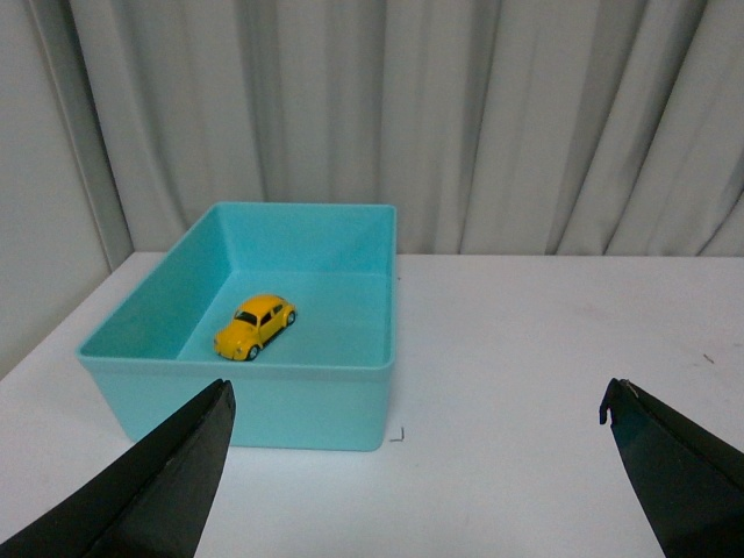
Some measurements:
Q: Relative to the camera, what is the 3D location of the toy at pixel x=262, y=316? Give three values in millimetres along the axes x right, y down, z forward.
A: (-115, 33, 488)
